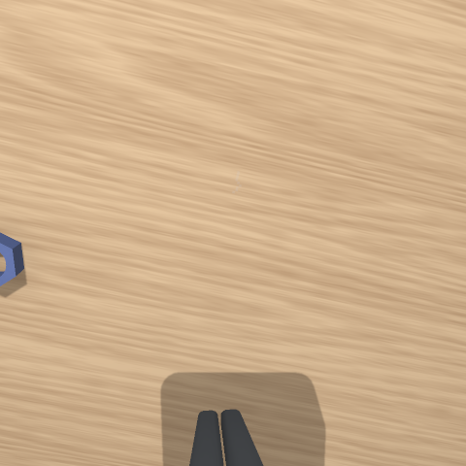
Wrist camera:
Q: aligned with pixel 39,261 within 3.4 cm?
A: No.
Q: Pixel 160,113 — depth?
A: 11 cm.
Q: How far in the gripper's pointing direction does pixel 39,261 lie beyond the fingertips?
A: 2 cm.
